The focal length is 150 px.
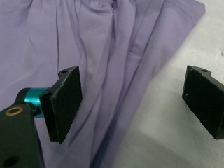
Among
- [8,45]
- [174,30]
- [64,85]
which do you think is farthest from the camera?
[8,45]

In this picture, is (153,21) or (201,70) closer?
(201,70)

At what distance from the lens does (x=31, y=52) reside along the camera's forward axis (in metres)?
0.099

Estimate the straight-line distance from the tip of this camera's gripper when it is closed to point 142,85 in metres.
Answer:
0.027

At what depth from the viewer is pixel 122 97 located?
84mm

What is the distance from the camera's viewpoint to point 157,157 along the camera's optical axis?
0.090 m

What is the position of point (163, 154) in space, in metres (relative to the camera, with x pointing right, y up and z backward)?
(0.031, -0.043, -0.090)

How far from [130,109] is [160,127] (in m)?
0.023

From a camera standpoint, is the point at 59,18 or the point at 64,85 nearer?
the point at 64,85

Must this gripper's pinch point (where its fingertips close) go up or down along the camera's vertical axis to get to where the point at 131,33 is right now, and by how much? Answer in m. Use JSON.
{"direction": "up", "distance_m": 0.036}

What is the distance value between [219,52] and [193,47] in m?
0.018

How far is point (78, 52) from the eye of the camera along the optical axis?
9.1cm

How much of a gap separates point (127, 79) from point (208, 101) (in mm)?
41

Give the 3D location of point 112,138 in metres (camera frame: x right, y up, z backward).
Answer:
(0.000, -0.033, -0.093)

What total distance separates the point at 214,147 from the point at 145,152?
0.131ft

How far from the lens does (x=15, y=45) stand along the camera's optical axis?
0.419 ft

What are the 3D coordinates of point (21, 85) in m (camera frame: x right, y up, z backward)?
(-0.054, -0.001, -0.095)

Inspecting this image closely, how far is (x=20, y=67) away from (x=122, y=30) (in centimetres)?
7.4

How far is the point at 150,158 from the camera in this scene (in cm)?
9.1

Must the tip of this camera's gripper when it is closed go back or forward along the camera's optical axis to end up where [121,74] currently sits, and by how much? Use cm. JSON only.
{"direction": "back", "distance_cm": 2.7}

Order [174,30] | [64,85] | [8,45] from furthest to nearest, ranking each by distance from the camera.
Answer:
[8,45] > [174,30] > [64,85]

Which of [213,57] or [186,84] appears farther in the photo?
[213,57]

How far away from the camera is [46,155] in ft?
0.257

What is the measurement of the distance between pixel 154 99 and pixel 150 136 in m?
0.025

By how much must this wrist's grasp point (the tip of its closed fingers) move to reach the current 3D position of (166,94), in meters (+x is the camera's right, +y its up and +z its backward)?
(0.023, -0.001, 0.008)

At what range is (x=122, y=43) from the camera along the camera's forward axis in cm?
8.8

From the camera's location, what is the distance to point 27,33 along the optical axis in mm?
129
